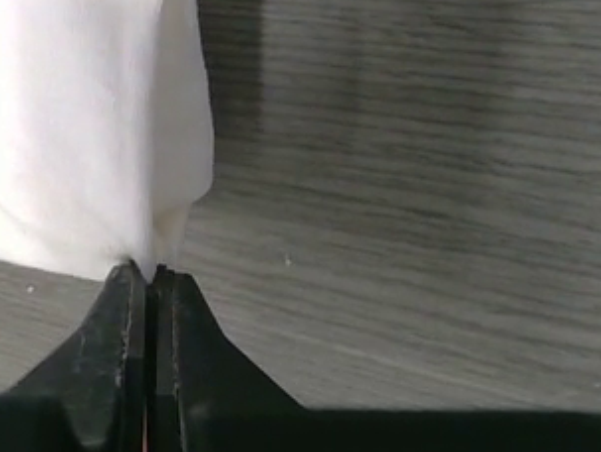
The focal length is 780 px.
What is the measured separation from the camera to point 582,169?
0.148 m

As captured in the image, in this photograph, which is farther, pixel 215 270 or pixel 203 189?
pixel 215 270

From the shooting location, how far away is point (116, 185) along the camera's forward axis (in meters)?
0.139

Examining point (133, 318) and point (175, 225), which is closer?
point (133, 318)

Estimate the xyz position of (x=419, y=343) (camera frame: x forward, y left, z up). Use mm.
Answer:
(173, -24, -25)

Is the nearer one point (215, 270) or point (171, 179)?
point (171, 179)

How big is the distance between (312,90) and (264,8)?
19 millimetres

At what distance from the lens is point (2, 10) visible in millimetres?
131

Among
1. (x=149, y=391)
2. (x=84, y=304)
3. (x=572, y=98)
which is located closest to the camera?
(x=149, y=391)

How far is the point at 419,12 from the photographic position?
0.476ft

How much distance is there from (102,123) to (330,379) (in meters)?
0.084

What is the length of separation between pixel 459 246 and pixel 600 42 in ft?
0.150

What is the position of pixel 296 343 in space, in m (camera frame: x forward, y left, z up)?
(0.183, 0.002, -0.027)

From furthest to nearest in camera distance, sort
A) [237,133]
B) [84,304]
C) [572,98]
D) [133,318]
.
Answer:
[84,304], [237,133], [572,98], [133,318]

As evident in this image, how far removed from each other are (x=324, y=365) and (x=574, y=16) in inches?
3.56

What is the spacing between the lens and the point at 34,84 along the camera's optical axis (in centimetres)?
13.4

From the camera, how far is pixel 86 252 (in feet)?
0.490

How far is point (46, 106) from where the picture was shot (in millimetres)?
135

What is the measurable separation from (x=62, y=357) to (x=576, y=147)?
3.88 inches

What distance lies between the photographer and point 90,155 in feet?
0.451

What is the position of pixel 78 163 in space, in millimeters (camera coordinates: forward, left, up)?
(139, 41, 12)

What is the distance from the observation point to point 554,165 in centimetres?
14.9

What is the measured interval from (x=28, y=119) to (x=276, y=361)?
8.4cm
